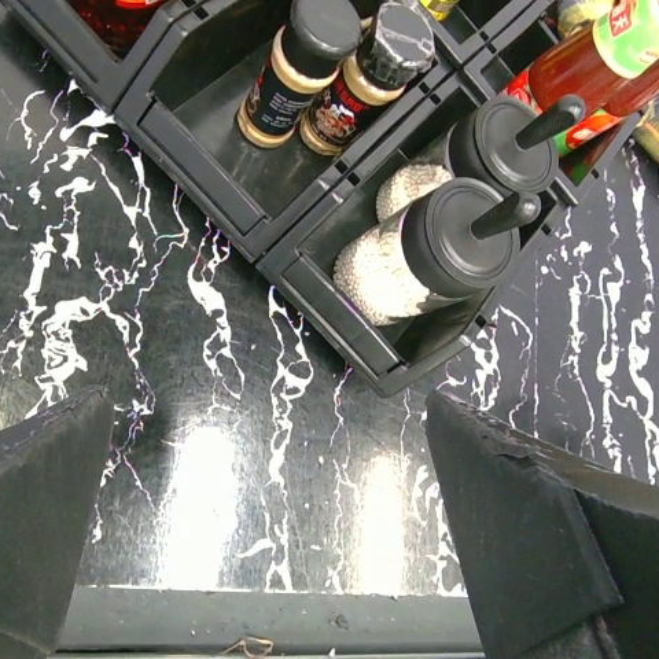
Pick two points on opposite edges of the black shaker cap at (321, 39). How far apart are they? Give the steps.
Real size ~ 4.1 cm
Endpoints: (282, 39), (359, 39)
Size in pixels = 359 - 282 = 77 px
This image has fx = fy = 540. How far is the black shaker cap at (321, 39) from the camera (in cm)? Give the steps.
Distance = focal length * real size / size in pixels = 540 * 4.1 / 77 = 28.8 cm
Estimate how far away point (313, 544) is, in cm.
33.7
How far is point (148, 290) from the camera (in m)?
0.330
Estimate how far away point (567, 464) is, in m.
0.093
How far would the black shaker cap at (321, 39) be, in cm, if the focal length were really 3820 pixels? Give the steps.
Distance = focal length * real size / size in pixels = 3820 * 4.1 / 77 = 203.4 cm
